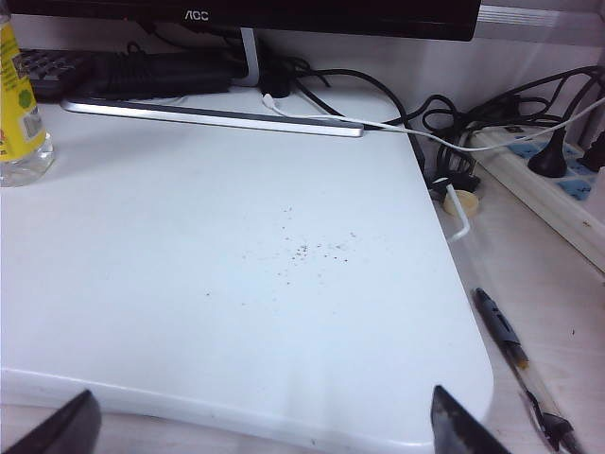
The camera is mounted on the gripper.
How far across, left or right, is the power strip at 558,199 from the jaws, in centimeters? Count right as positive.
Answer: 23.5
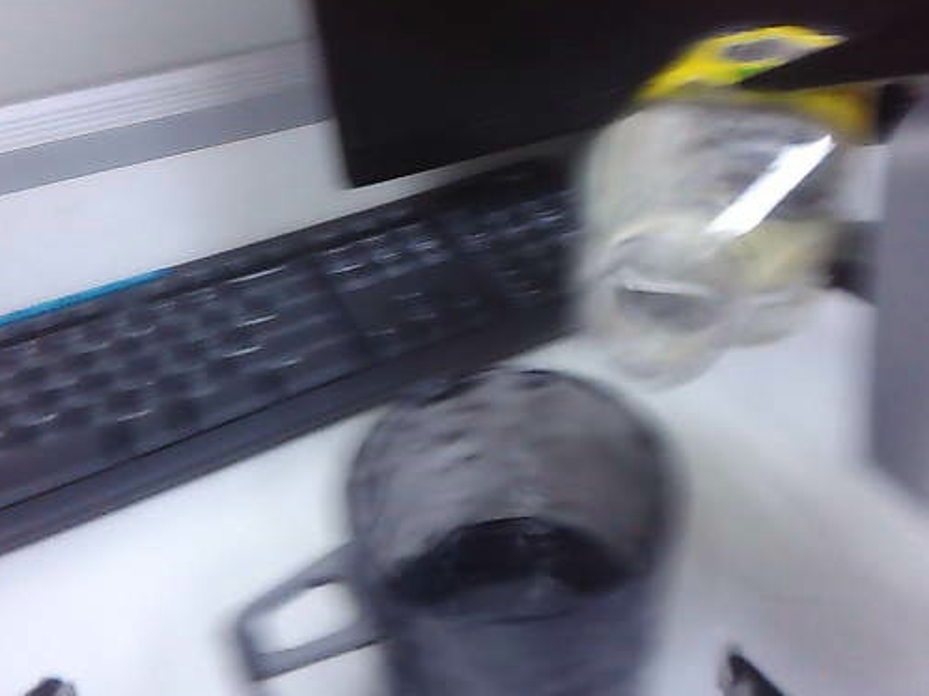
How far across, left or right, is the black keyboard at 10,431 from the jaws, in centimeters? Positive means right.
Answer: -17.2
